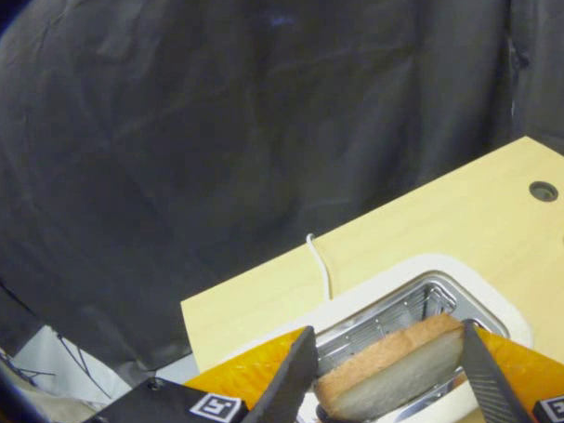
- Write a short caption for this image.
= Gripper holding bread over a toaster
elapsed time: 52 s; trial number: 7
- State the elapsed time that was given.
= The elapsed time given is 52 s.
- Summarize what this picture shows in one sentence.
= A gripper with orange and black fingers holds a slice of bread over a white toaster on a pale wooden table.
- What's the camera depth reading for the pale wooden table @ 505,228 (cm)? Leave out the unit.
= 35.4
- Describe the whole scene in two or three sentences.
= A pale wooden table stands in front of a dark cloth backdrop, with a white toaster and its white cord on top. In the foreground, two gripper fingers with orange and black parts pinch a slice of bread at the toaster's opening. Black-and-white square markers are visible on the gripper.
